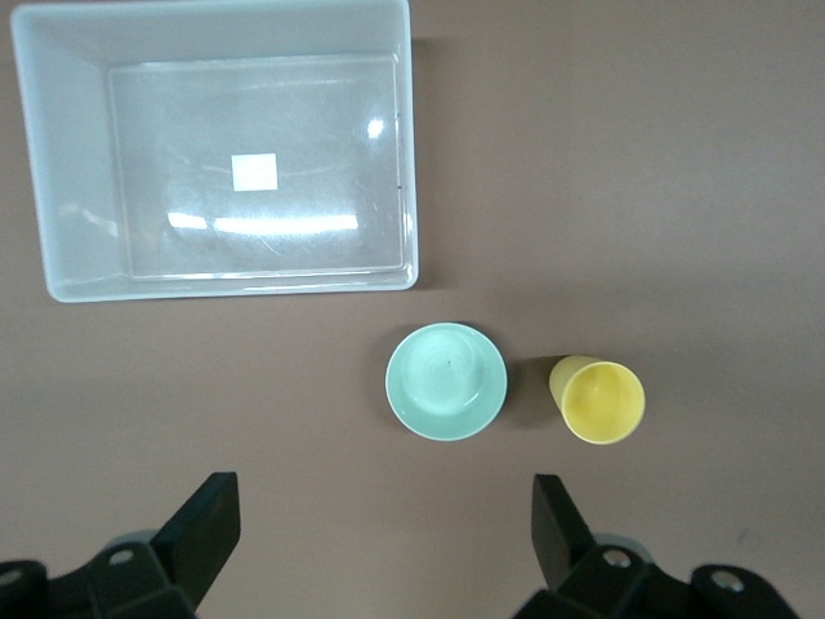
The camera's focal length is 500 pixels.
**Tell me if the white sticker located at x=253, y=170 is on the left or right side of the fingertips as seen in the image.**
left

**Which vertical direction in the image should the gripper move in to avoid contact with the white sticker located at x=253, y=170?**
down

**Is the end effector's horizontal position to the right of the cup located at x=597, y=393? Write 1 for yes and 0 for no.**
0

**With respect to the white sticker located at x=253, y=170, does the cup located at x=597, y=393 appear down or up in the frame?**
down

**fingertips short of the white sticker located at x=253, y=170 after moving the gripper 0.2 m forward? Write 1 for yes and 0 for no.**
1

